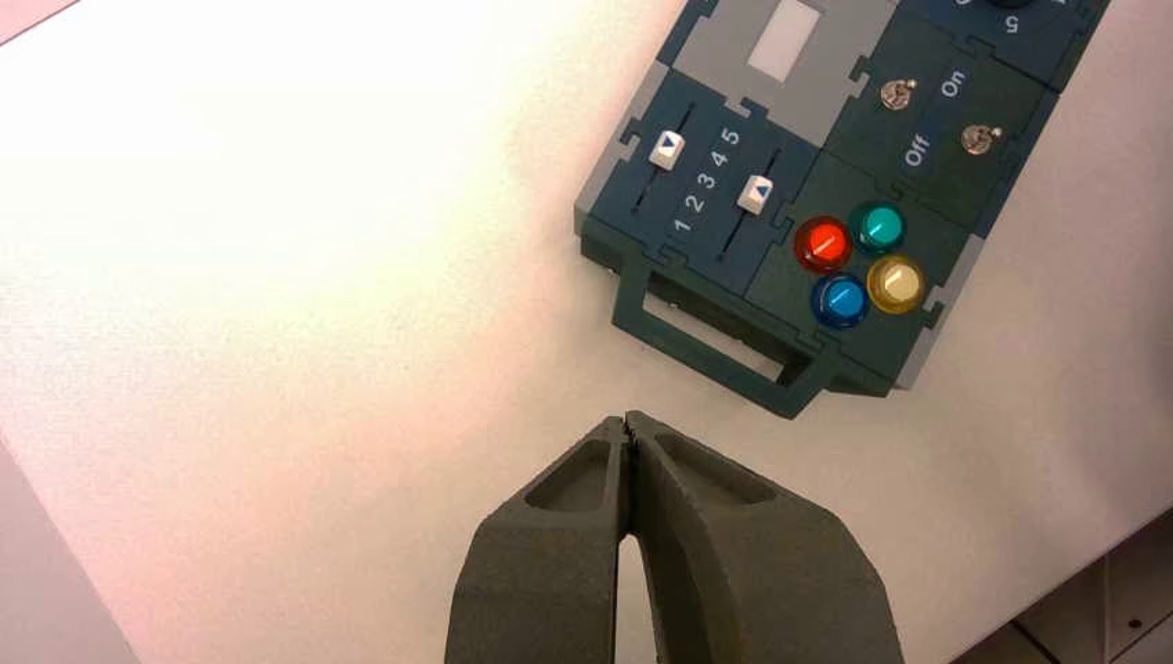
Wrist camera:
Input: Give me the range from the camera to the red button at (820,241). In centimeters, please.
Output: 33.0 cm.
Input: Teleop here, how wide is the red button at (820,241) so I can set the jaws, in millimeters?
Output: 29 mm.
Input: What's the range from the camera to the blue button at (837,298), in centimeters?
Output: 32.9 cm.
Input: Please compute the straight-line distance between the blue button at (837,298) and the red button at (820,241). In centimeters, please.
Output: 3.3 cm.
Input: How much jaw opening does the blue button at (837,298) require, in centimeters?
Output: 2.9 cm.
